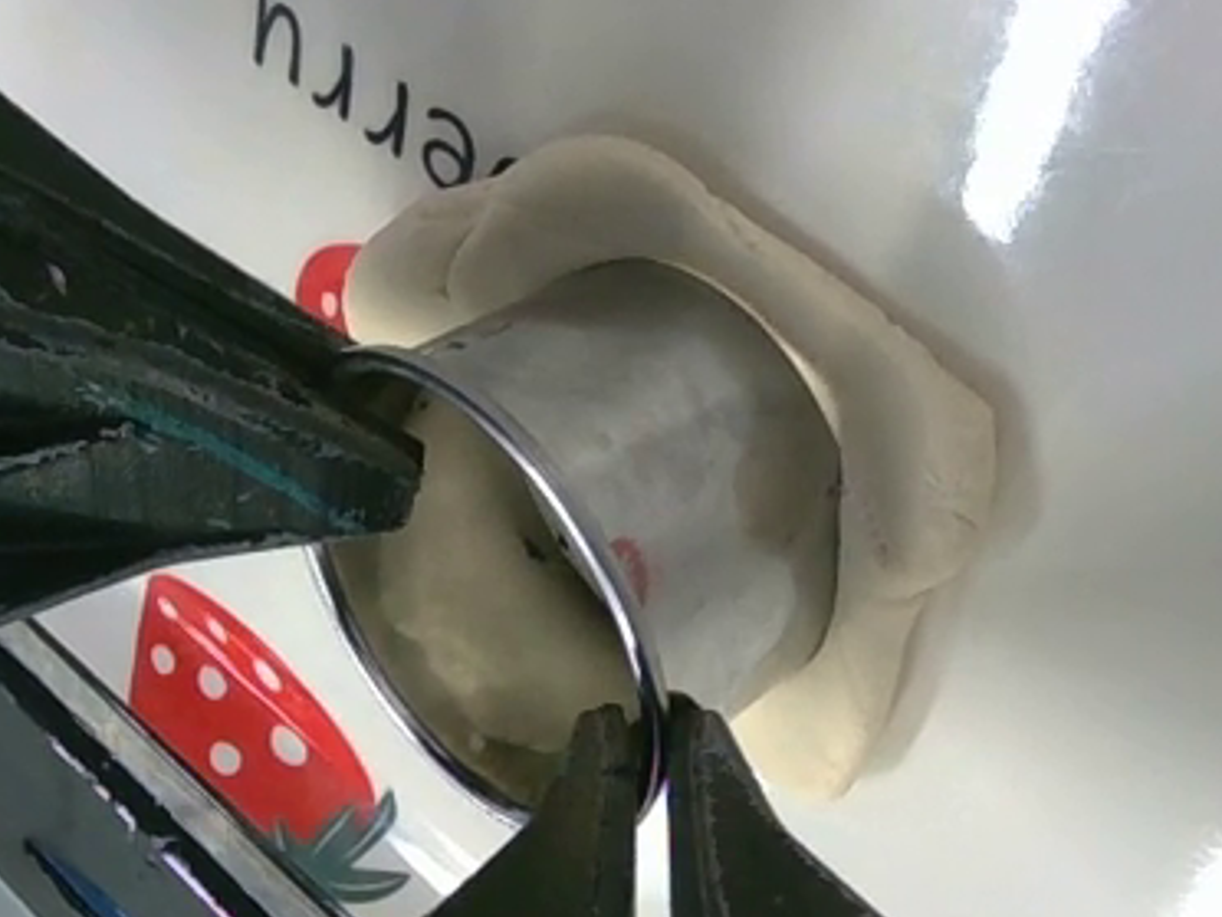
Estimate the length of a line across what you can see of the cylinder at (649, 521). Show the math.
Real size ≈ 6.1 cm
Opposite edges: (342, 630), (835, 456)
Apparent size = √((835 - 342)² + (630 - 456)²) = 523 px
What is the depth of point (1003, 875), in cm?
17.3
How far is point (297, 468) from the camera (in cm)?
15.2
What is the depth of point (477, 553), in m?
0.17
